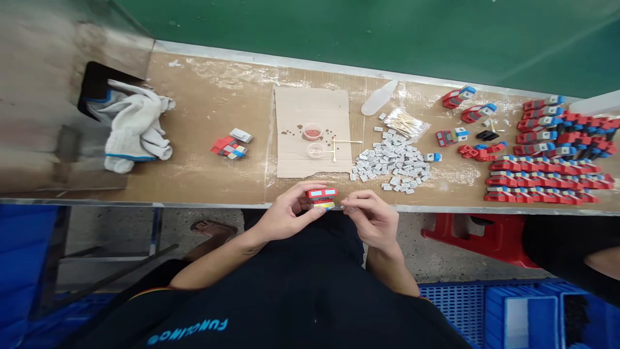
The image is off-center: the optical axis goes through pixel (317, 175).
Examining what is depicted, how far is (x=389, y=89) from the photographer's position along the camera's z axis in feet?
0.862

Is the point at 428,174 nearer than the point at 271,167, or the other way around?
the point at 271,167

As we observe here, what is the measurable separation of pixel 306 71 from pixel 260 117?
0.168 metres

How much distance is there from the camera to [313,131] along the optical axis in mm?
289

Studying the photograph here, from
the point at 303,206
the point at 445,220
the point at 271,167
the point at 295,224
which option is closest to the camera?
the point at 295,224

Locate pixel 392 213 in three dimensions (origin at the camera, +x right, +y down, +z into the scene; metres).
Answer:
(0.102, 0.069, 0.207)

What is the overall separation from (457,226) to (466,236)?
0.567ft

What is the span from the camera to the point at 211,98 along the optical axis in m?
0.301

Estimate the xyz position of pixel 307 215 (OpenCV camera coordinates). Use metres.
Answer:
(-0.015, 0.077, 0.218)

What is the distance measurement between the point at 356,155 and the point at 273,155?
174 millimetres

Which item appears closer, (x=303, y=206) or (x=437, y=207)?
(x=303, y=206)

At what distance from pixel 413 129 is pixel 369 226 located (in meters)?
0.296

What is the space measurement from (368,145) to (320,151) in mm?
113

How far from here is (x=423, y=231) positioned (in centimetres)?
113.2

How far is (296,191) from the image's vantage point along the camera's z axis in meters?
0.231

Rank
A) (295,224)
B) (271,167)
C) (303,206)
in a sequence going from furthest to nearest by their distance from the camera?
(271,167), (303,206), (295,224)

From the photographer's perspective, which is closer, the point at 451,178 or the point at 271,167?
the point at 271,167

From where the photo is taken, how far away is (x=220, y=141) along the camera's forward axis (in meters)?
0.271

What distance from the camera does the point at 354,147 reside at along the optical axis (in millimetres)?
330

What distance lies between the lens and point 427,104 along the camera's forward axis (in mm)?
360

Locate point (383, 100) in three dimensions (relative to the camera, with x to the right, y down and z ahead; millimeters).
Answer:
(121, -184, 282)

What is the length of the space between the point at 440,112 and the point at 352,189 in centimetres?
32.9

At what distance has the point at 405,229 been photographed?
112.4 cm
